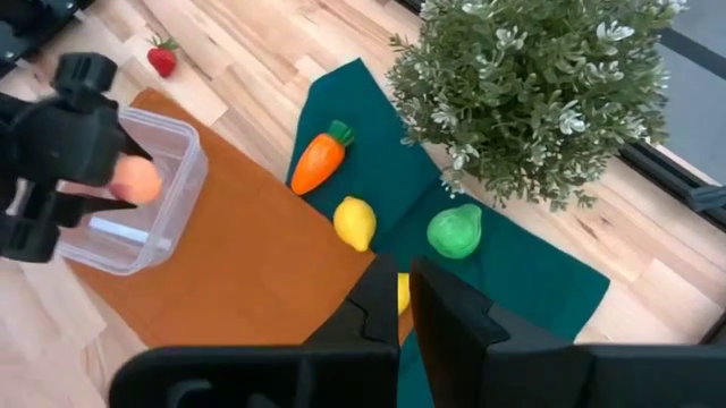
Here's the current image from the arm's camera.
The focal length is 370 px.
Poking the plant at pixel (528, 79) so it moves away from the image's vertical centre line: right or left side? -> left
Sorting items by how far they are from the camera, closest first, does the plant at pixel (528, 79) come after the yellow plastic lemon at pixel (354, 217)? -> no
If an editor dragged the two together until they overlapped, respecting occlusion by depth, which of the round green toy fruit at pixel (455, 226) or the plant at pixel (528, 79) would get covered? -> the round green toy fruit
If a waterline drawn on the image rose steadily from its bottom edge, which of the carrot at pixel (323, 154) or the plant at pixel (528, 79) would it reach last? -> the plant
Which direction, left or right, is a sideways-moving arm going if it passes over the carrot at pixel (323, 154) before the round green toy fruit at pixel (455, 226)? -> right
